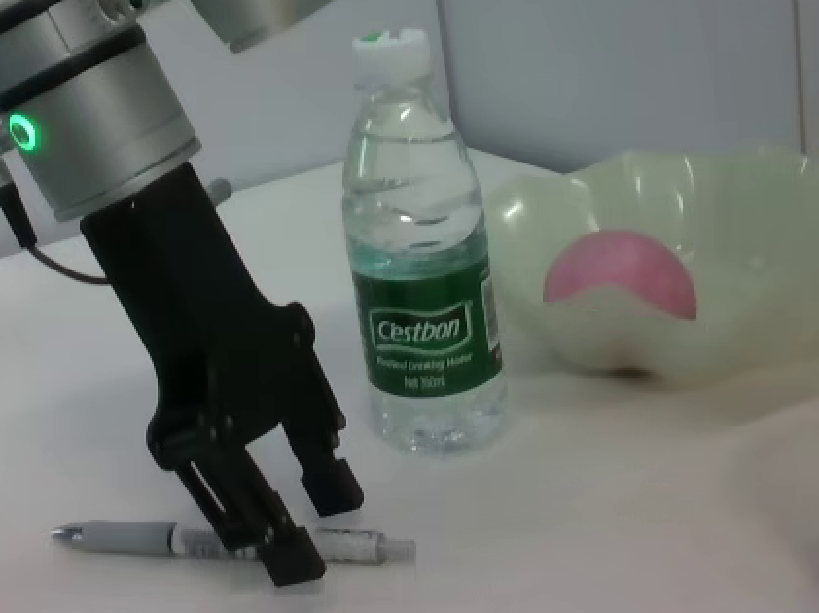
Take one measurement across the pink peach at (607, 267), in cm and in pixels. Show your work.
True span ≈ 6.0 cm
Endpoints: (554, 260), (690, 279)
Span in the image = sqrt((690 - 554)^2 + (279 - 260)^2) = 137 px
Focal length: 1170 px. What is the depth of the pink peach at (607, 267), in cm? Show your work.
Depth = focal length * true span / span in the image = 1170 * 6.0 / 137 = 51.2 cm
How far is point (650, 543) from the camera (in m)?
0.42
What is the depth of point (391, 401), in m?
0.50
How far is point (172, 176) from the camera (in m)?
0.39
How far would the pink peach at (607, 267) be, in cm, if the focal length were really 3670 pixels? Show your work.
Depth = focal length * true span / span in the image = 3670 * 6.0 / 137 = 160.7 cm
